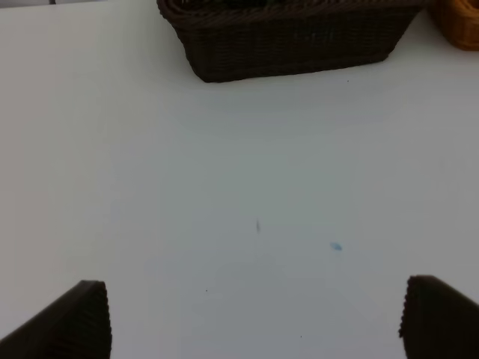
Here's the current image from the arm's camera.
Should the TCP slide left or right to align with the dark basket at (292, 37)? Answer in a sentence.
With the gripper as reference, the dark basket at (292, 37) sits to the right.
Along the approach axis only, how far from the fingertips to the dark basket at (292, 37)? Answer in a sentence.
Along where the gripper points, the separation between its tips and the dark basket at (292, 37) is 42.3 centimetres.
